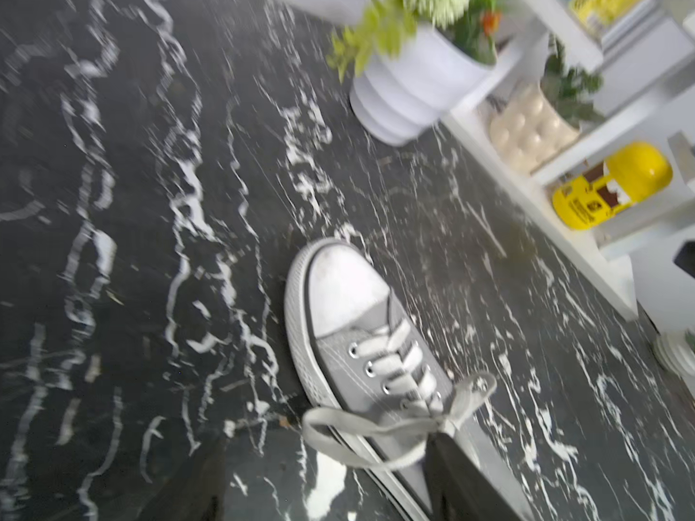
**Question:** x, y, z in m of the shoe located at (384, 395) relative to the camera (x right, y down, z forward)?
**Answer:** (0.032, 0.073, 0.196)

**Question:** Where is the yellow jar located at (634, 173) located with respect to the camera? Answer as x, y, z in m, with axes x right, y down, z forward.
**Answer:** (0.387, -0.112, 0.411)

